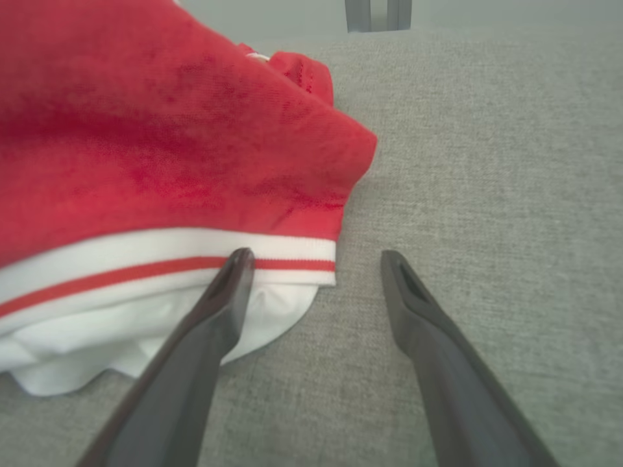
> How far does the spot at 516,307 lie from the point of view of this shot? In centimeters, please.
9.3 centimeters or so.
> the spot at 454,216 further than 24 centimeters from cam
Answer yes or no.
no
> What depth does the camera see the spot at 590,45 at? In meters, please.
Its depth is about 0.169 meters.
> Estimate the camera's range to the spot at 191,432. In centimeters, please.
Its depth is about 6.2 centimeters.
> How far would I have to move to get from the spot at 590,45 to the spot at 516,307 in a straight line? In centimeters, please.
My estimate is 17.3 centimeters.
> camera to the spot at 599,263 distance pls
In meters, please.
The camera is 0.097 meters from the spot at 599,263.
